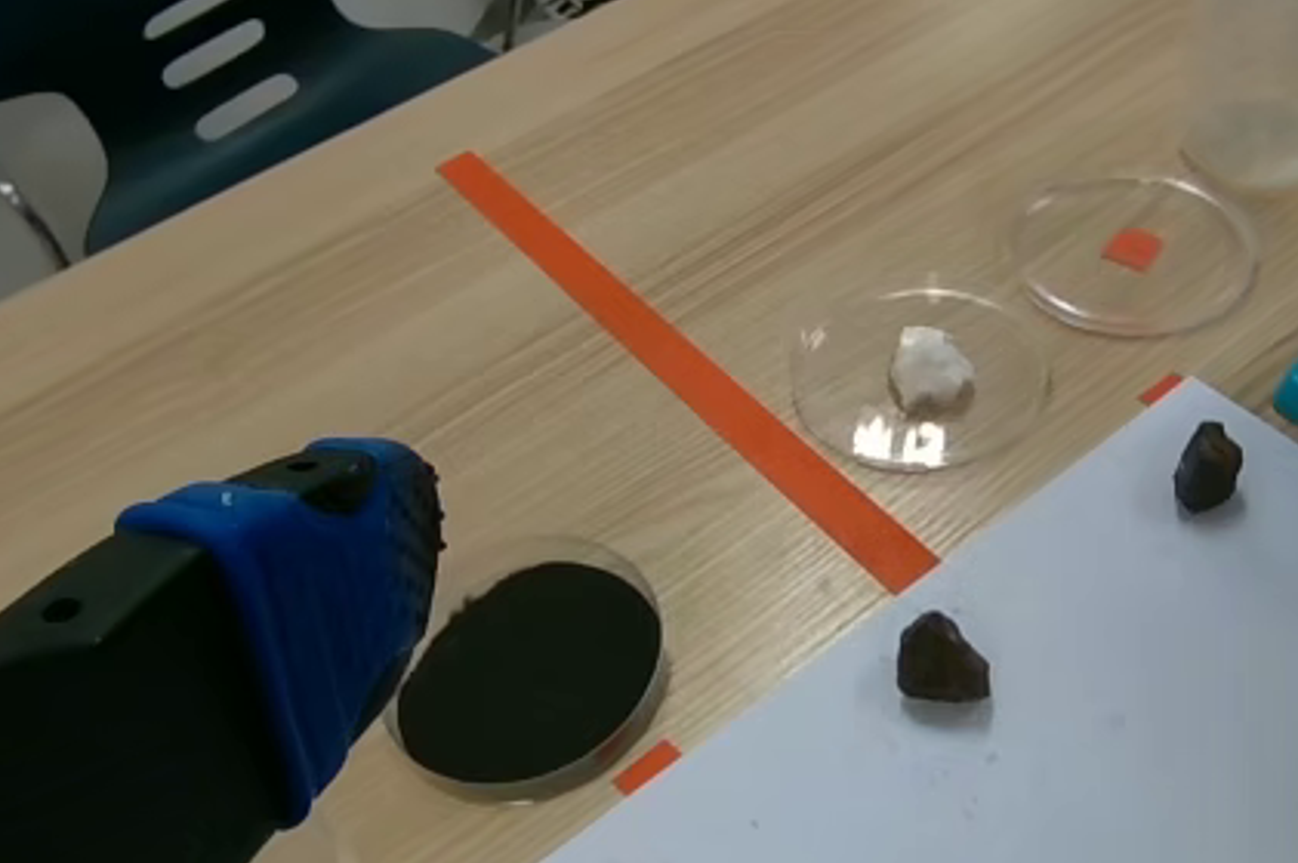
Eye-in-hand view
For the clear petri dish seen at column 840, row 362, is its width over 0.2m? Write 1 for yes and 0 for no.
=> 0
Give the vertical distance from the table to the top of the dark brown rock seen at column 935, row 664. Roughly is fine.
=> 0.02m
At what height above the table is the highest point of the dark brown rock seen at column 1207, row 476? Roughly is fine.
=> 0.02m
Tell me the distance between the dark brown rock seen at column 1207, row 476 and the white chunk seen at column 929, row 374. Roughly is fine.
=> 0.10m
